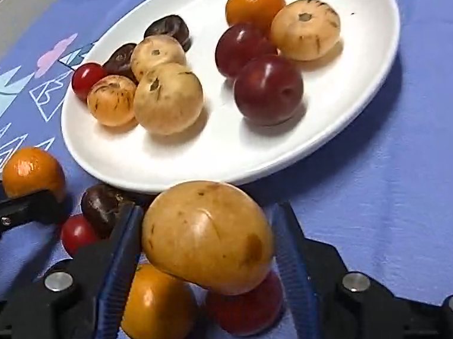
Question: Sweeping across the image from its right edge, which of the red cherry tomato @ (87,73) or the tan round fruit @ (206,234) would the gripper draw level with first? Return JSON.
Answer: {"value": "the tan round fruit"}

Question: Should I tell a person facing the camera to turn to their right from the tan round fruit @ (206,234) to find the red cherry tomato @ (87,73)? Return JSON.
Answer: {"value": "yes"}

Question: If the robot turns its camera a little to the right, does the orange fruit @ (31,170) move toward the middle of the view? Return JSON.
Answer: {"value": "no"}

